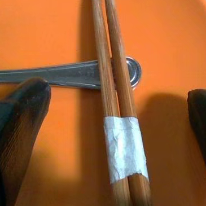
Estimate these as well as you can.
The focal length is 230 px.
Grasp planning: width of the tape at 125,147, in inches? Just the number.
0.5

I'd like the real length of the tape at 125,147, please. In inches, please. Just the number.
0.8

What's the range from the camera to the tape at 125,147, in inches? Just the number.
3.2

